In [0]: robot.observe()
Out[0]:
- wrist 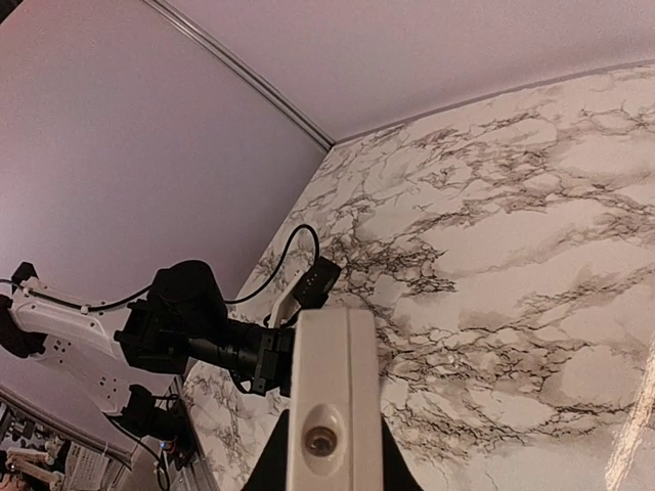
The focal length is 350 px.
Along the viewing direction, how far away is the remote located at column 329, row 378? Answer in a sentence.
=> The photo places the remote located at column 329, row 378 at a depth of 56 millimetres.
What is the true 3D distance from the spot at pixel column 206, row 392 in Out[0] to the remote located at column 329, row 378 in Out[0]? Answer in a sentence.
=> Measured in 3D, the distance from the spot at pixel column 206, row 392 in Out[0] to the remote located at column 329, row 378 in Out[0] is 661 millimetres.
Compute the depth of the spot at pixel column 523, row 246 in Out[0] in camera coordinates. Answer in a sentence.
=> The camera is separated from the spot at pixel column 523, row 246 in Out[0] by 297 millimetres.
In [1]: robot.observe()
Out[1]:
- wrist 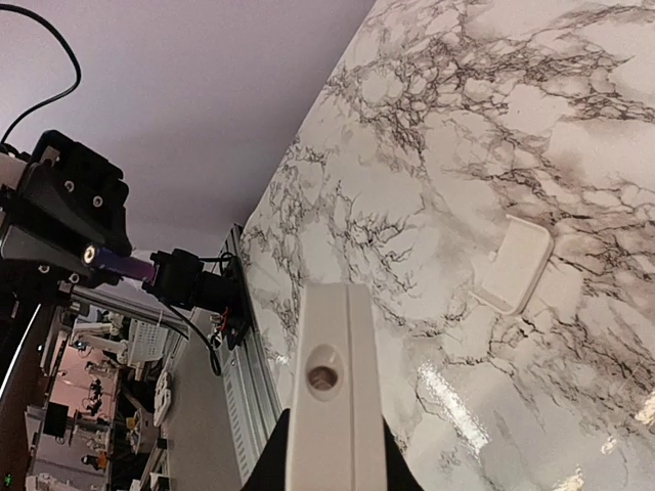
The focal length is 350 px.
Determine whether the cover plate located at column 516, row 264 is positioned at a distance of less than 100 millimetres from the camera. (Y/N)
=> N
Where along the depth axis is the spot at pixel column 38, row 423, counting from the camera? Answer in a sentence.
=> The camera depth at the spot at pixel column 38, row 423 is 2322 millimetres.
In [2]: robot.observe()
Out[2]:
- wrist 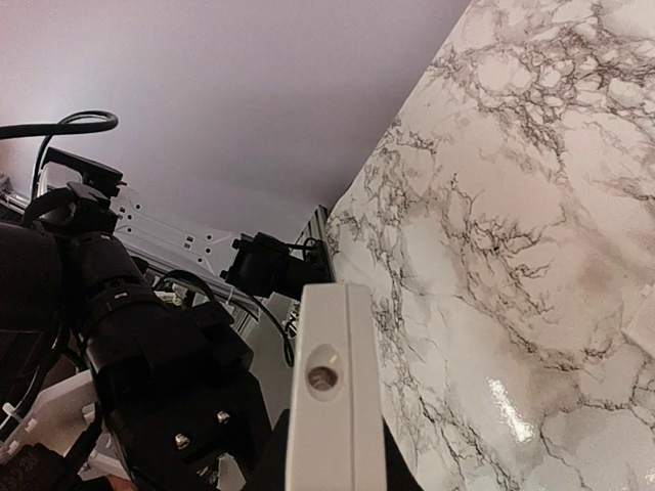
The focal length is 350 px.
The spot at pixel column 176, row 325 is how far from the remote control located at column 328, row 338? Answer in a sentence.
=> The spot at pixel column 176, row 325 lies at a distance from the remote control located at column 328, row 338 of about 90 millimetres.
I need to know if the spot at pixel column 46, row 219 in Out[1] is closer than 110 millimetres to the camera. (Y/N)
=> N
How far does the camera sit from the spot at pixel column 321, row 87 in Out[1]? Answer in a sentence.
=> As far as I can tell, the spot at pixel column 321, row 87 in Out[1] is 656 millimetres from the camera.
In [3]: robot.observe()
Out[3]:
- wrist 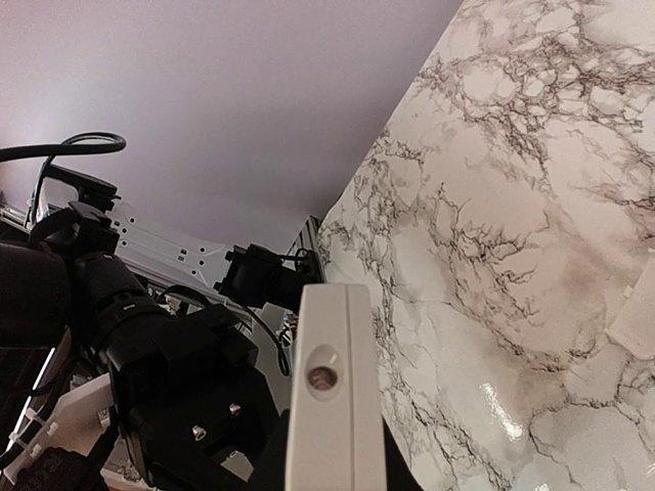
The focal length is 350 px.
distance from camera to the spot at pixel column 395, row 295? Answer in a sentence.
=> The spot at pixel column 395, row 295 lies at roughly 372 millimetres from the camera.
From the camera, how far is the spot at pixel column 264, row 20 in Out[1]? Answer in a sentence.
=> The depth of the spot at pixel column 264, row 20 in Out[1] is 572 millimetres.
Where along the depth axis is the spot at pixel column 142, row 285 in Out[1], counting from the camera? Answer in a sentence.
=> The spot at pixel column 142, row 285 in Out[1] has a depth from the camera of 486 millimetres.
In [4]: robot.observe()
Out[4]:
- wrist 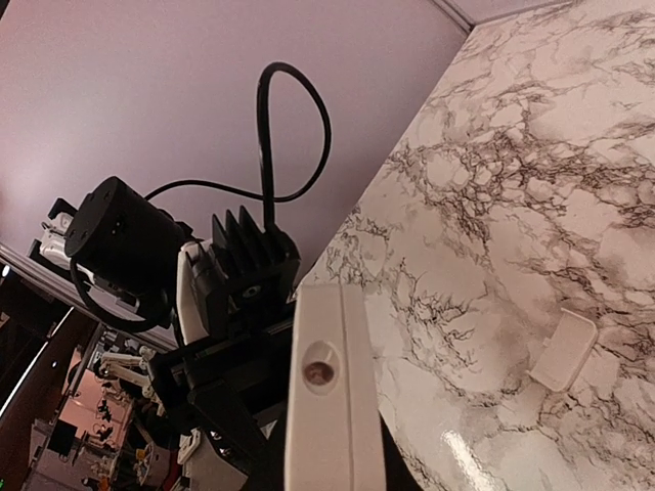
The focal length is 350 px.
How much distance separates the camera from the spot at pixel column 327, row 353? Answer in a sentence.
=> Seen from the camera, the spot at pixel column 327, row 353 lies at a depth of 65 millimetres.
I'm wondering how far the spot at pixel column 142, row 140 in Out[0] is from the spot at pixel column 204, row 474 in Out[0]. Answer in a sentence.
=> A string stretched from the spot at pixel column 204, row 474 in Out[0] to the spot at pixel column 142, row 140 in Out[0] would measure 717 millimetres.
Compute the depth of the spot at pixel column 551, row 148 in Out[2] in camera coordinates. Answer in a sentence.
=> The distance from the camera to the spot at pixel column 551, row 148 in Out[2] is 242 millimetres.
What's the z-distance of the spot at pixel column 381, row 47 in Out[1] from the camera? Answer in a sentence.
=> The spot at pixel column 381, row 47 in Out[1] is at a depth of 453 millimetres.
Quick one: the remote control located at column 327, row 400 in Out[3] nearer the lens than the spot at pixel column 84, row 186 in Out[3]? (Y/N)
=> Y
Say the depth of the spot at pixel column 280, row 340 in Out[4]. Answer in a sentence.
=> Relative to the camera, the spot at pixel column 280, row 340 in Out[4] sits at a depth of 171 millimetres.
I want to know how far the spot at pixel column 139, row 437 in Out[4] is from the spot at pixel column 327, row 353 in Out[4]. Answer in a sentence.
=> The spot at pixel column 139, row 437 in Out[4] and the spot at pixel column 327, row 353 in Out[4] are 3883 millimetres apart.
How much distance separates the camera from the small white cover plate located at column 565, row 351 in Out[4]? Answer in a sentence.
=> The estimated depth of the small white cover plate located at column 565, row 351 in Out[4] from the camera is 204 millimetres.
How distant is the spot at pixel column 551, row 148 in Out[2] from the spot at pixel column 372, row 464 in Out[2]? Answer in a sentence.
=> Measured in 3D, the distance from the spot at pixel column 372, row 464 in Out[2] to the spot at pixel column 551, row 148 in Out[2] is 291 millimetres.
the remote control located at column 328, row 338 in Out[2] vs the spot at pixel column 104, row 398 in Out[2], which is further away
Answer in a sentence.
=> For the remote control located at column 328, row 338 in Out[2] versus the spot at pixel column 104, row 398 in Out[2], the deeper object is the spot at pixel column 104, row 398 in Out[2].
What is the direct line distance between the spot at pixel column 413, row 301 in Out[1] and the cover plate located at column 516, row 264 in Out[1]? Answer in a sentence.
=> distance from the spot at pixel column 413, row 301 in Out[1] to the cover plate located at column 516, row 264 in Out[1] is roughly 88 millimetres
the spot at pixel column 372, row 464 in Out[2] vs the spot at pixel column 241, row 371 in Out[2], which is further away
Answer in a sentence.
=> Of the spot at pixel column 372, row 464 in Out[2] and the spot at pixel column 241, row 371 in Out[2], the camera is farther from the spot at pixel column 241, row 371 in Out[2].
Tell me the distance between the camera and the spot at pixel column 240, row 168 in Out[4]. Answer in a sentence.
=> The spot at pixel column 240, row 168 in Out[4] appears at a camera distance of 683 millimetres.
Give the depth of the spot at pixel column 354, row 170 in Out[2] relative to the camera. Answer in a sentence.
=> Looking through the camera, the spot at pixel column 354, row 170 in Out[2] is about 680 millimetres away.
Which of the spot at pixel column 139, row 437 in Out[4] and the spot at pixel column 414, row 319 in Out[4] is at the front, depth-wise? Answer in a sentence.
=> Measured from the camera, the closer of the spot at pixel column 139, row 437 in Out[4] and the spot at pixel column 414, row 319 in Out[4] is the spot at pixel column 414, row 319 in Out[4].
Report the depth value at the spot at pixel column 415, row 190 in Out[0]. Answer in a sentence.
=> The distance between the lens and the spot at pixel column 415, row 190 in Out[0] is 494 millimetres.
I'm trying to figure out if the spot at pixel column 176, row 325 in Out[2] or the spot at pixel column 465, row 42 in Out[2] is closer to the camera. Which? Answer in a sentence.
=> Comparing the spot at pixel column 176, row 325 in Out[2] with the spot at pixel column 465, row 42 in Out[2], the nearer to the camera is the spot at pixel column 176, row 325 in Out[2].
